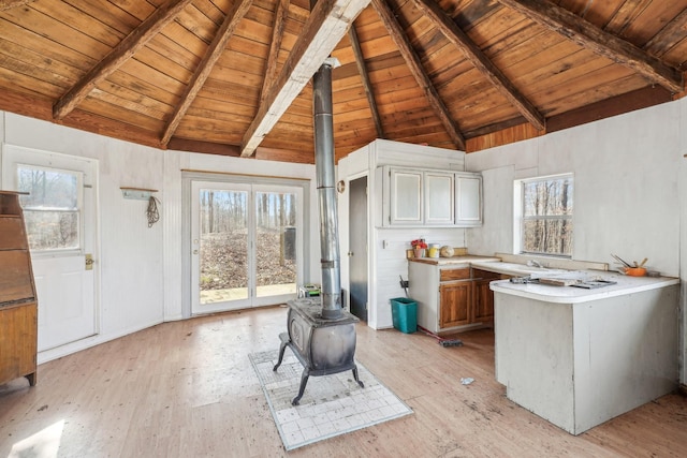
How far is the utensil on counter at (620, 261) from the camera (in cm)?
311.9
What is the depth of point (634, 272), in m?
2.920
